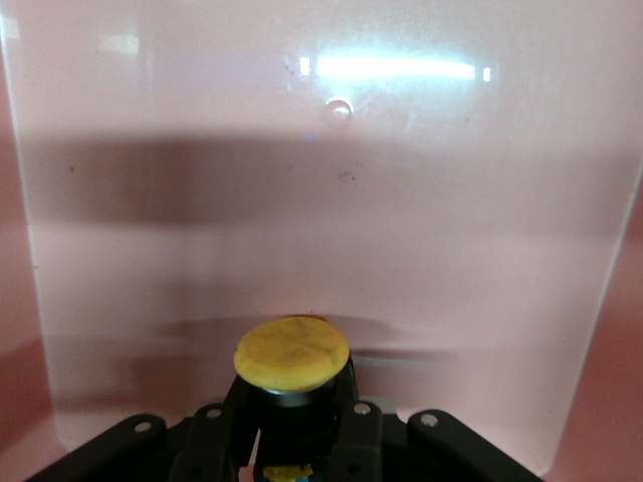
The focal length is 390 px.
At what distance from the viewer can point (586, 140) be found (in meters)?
0.132

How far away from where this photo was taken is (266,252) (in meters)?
0.143

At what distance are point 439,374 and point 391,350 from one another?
2.3 cm

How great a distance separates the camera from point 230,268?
14.4 cm

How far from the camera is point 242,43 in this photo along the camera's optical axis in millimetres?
123

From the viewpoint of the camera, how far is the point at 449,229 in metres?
0.140

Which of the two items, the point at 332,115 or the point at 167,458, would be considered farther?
the point at 332,115

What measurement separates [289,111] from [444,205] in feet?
0.206

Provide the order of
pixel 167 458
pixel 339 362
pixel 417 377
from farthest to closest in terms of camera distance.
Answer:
pixel 417 377, pixel 339 362, pixel 167 458

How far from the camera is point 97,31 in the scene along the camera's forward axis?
0.122 metres

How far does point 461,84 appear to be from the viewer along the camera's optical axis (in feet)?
0.417

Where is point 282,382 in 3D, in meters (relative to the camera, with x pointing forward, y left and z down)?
(0.120, 0.013, 0.043)

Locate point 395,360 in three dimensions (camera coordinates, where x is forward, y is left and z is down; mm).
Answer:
(156, -29, 47)

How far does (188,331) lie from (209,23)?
11.0 cm

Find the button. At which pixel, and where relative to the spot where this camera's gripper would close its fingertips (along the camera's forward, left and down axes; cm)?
(291, 352), offset (-3.4, 0.0, -2.3)

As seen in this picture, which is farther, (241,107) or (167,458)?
(241,107)

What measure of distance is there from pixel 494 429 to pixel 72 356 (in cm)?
17.8

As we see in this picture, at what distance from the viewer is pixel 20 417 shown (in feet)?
0.486

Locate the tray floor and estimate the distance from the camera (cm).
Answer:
[332, 201], 13.8 cm
